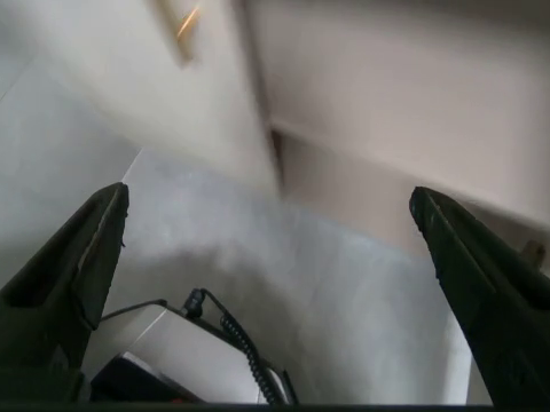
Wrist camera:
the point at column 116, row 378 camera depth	56 centimeters.
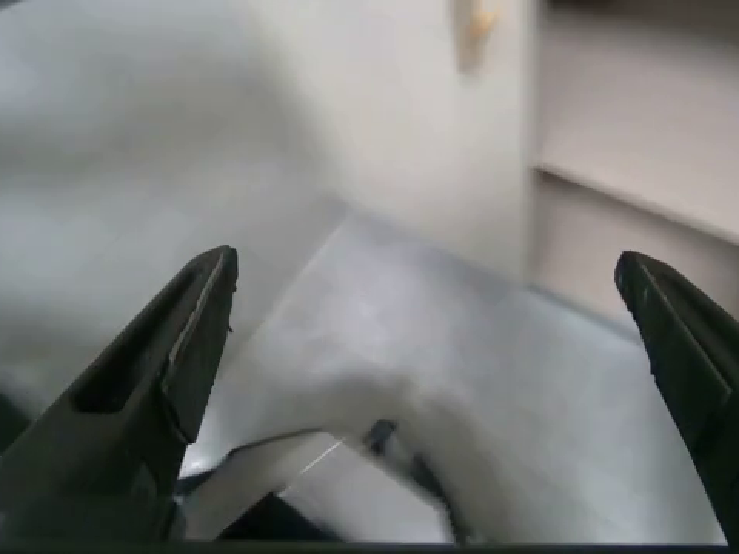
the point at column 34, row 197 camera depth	58 centimeters.
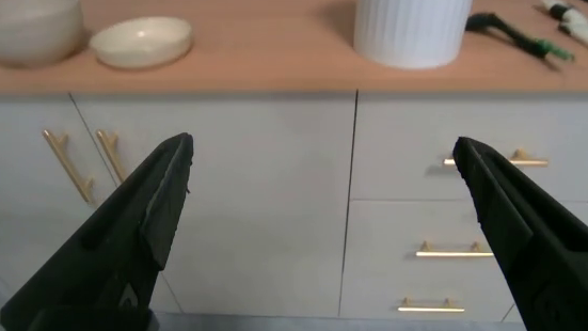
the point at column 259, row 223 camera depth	61 centimeters.
